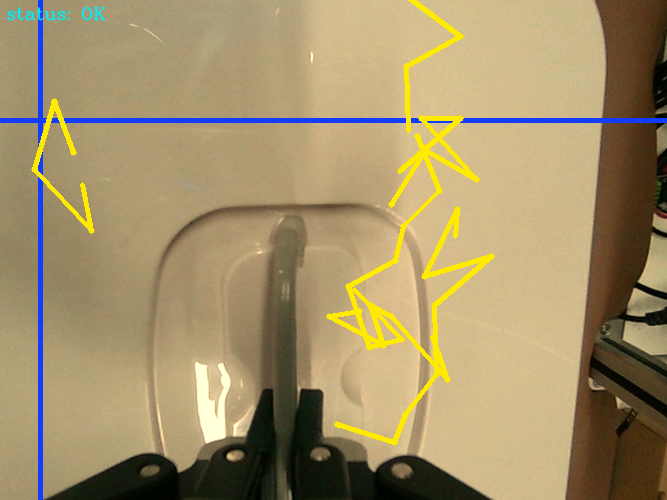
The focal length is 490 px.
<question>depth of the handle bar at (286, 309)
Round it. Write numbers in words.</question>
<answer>six inches</answer>
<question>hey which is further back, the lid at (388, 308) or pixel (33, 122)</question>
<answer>the lid at (388, 308)</answer>
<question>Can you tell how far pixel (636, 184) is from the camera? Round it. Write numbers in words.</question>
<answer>nineteen inches</answer>
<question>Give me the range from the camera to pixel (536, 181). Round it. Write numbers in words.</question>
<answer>seven inches</answer>
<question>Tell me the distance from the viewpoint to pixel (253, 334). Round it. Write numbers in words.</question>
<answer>six inches</answer>
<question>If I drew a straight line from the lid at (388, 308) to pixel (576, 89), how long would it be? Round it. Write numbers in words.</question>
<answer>four inches</answer>
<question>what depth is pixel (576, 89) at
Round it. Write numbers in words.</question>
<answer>six inches</answer>
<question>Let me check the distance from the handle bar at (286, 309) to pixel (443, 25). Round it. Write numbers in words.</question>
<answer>four inches</answer>
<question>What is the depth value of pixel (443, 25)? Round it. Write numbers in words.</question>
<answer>six inches</answer>
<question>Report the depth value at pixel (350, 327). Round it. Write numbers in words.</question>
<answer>seven inches</answer>
